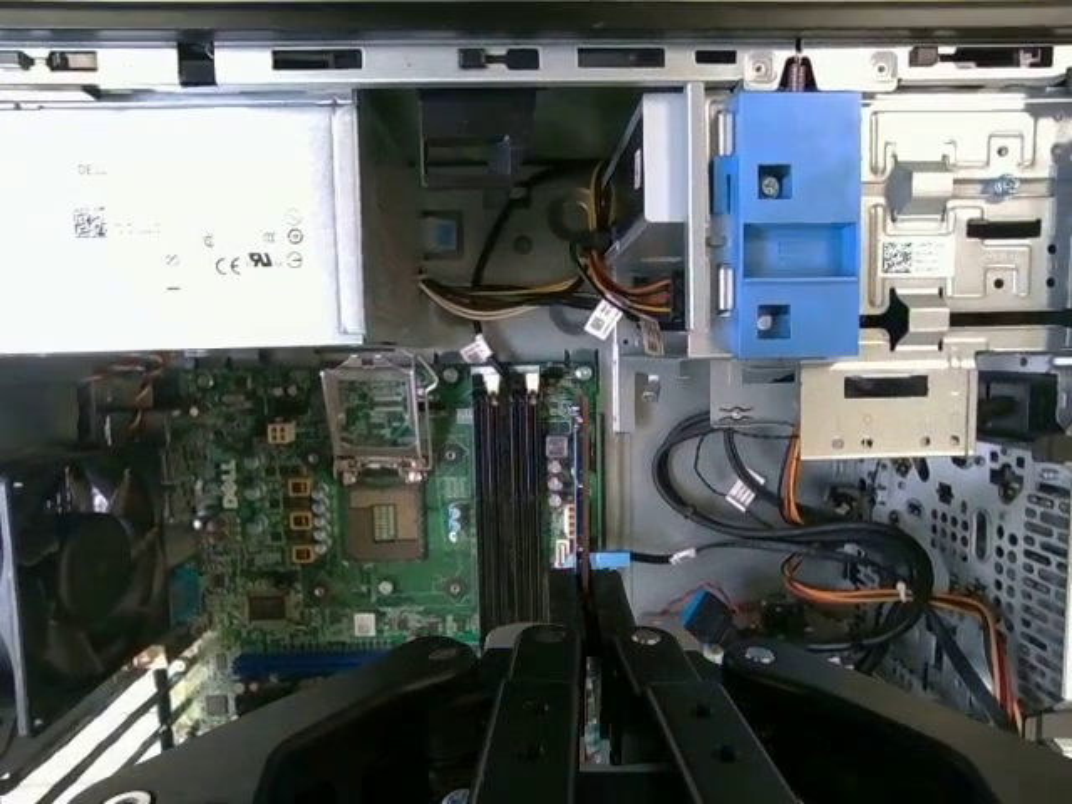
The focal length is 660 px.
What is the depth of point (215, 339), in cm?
21.3
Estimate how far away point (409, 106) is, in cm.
22.7
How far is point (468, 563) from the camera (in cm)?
36.8
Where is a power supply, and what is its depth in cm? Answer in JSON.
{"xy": [170, 220], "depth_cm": 21.0}
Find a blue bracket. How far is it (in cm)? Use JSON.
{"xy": [786, 220], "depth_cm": 20.4}
